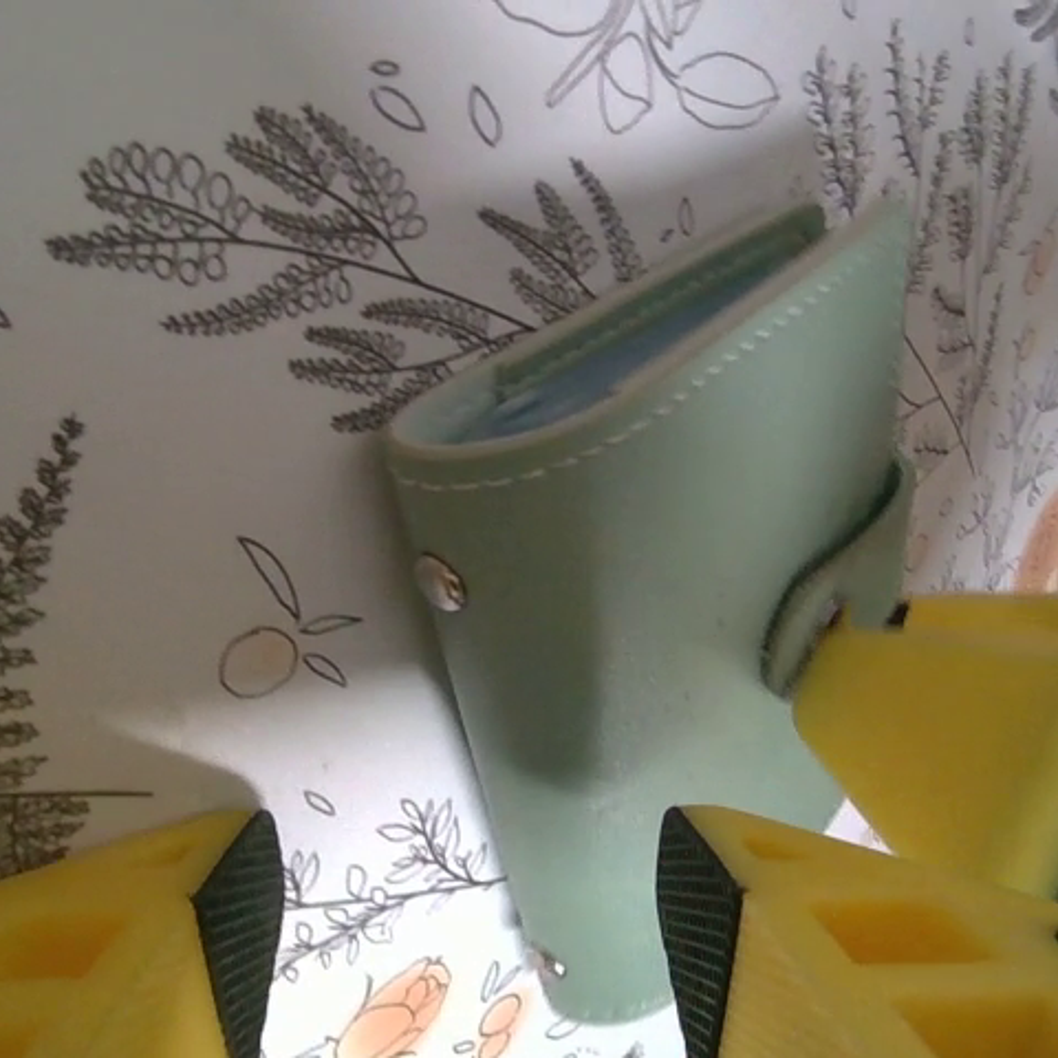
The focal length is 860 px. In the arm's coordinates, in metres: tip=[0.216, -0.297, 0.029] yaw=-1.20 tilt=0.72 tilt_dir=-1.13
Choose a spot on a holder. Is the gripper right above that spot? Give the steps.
Holder: pixel (622, 642)
Spot straight below the gripper: (389, 779)
Error right in the picture ≈ 0.018 m
Error up in the picture ≈ 0.021 m
Picture right, in the arm's axes = (cos(yaw), sin(yaw)) = (cos(-1.20), sin(-1.20)) = (0.362, -0.932)
Picture up, in the arm's axes = (-sin(yaw), cos(yaw)) = (0.932, 0.362)
Move = error right × picture right + error up × picture up = 0.018 × (0.362, -0.932) + 0.021 × (0.932, 0.362) = (0.026, -0.009) m
New position = tip + move = (0.216, -0.297) + (0.026, -0.009) = (0.242, -0.306) m
Length of the move = √(0.026² + (-0.009)²) = 0.028 m
Lined up (within 0.02 m)? 0.028 ≥ 0.02, so no
